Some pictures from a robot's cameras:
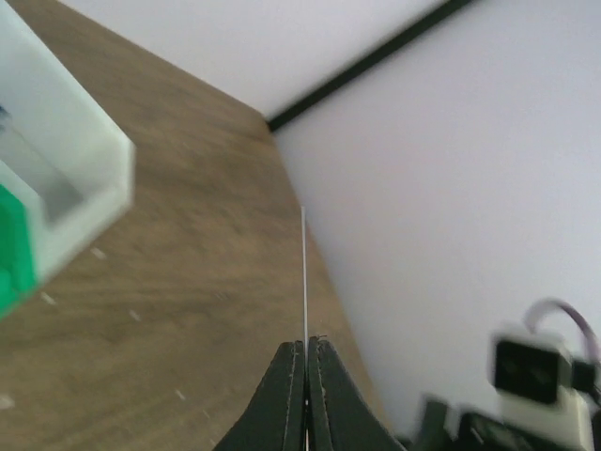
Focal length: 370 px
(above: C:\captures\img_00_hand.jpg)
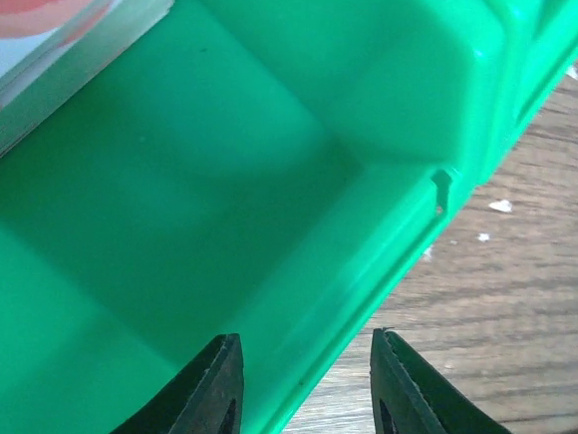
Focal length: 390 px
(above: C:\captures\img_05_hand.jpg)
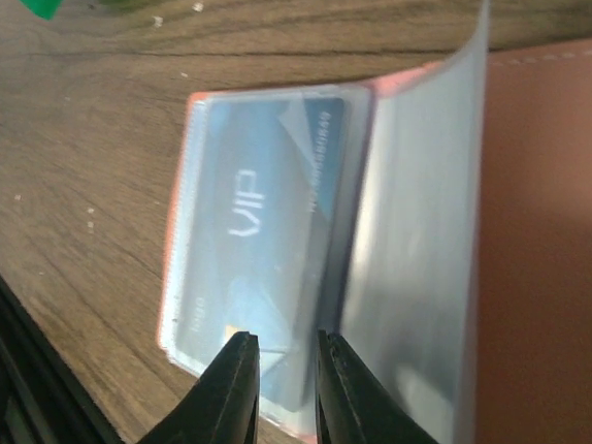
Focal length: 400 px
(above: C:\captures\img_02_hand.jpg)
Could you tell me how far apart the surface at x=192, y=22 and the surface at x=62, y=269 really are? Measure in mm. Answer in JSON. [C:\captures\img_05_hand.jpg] {"value_mm": 99}
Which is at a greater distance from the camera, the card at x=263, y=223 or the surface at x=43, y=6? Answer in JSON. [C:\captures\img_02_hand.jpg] {"value": "surface at x=43, y=6"}
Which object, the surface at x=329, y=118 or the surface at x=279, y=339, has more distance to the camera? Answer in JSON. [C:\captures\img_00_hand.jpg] {"value": "surface at x=329, y=118"}
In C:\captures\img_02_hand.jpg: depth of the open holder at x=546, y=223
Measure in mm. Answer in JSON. {"value_mm": 86}
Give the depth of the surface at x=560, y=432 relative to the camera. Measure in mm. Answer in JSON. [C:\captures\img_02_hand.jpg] {"value_mm": 82}
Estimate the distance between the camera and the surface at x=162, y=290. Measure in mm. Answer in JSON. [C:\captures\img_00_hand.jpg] {"value_mm": 379}
